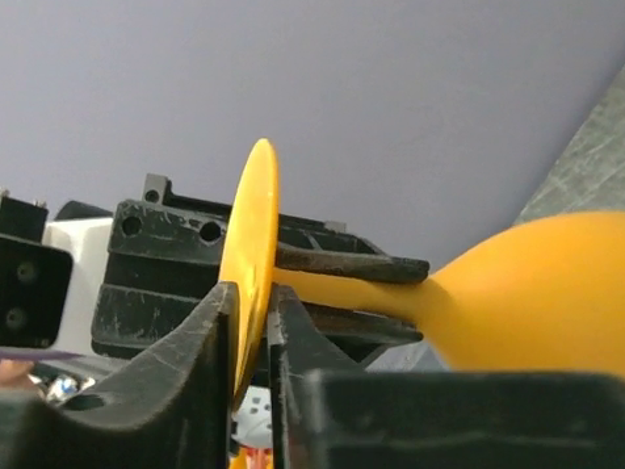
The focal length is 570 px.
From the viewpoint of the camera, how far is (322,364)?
0.293 ft

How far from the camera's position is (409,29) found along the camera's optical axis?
648mm

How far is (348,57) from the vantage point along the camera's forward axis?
650mm

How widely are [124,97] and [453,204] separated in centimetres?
42.8

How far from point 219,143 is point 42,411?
64.7cm

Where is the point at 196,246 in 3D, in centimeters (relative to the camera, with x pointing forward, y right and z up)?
(20.8, -4.3, -0.4)

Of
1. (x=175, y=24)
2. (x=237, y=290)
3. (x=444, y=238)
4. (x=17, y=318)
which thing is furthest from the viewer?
(x=444, y=238)

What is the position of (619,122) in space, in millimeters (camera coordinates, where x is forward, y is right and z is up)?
(655, 343, 126)

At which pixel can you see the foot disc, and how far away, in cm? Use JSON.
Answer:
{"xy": [254, 227], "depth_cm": 14.5}

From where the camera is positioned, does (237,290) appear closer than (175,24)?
Yes

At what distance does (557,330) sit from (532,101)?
606mm

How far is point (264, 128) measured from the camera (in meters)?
0.666

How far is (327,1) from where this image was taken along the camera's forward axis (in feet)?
2.036

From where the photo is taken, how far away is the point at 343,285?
16.4 centimetres

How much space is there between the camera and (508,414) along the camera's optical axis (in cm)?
3.4

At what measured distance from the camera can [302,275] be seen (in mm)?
168

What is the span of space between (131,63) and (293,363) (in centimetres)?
59.9

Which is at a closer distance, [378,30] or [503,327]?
[503,327]
